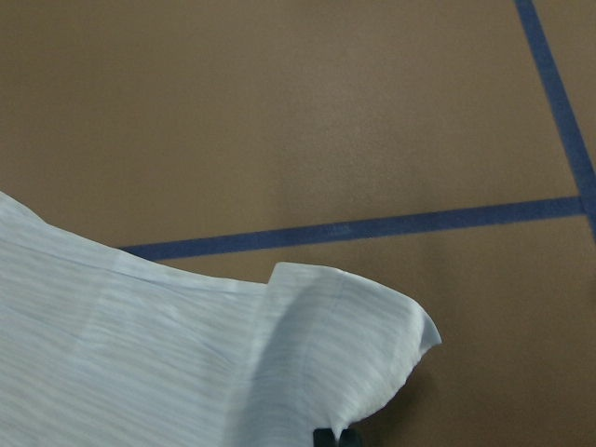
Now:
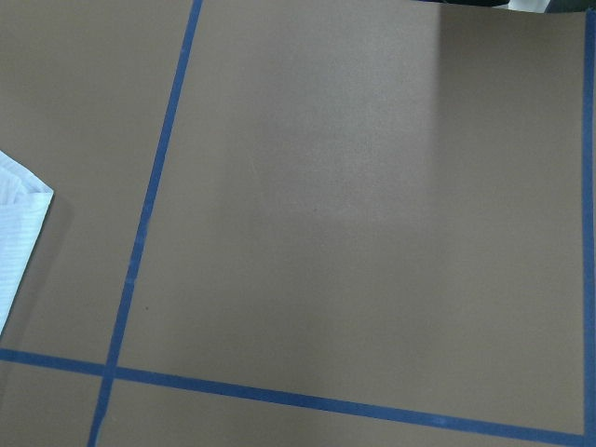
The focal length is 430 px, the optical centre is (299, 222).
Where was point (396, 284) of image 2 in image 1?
[256, 81]
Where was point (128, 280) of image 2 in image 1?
out of view
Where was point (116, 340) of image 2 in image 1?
out of view
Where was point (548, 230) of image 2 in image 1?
out of view
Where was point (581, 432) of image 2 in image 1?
[576, 195]
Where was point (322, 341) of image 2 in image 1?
[161, 173]
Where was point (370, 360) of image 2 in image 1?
[229, 180]
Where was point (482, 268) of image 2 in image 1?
[372, 32]
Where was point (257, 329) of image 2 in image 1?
[72, 181]
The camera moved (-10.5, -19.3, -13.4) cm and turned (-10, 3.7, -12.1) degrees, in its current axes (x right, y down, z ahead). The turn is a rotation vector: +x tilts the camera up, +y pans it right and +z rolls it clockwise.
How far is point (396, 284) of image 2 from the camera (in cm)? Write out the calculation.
Same point in image 1: (256, 81)
Lens distortion: small
Without the rotation = (256, 81) rotated by (10, -3.7, 12.1) degrees = (265, -19)
Shift in y = -19 - 284 = -303 px
Pixels from centre = -19 - 222 = -241 px
Depth = (focal length * move down - pixels from centre * move ahead) / shift = (430 * (-19.3) - (-241) * (-13.4)) / (-303) = (-8299 - 3229.4) / (-303) = -11528.4 / (-303) = 38.0 cm
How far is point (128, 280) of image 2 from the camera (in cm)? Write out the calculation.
Same point in image 1: out of view, so can't triangulate
Estimated depth: about 39.1 cm
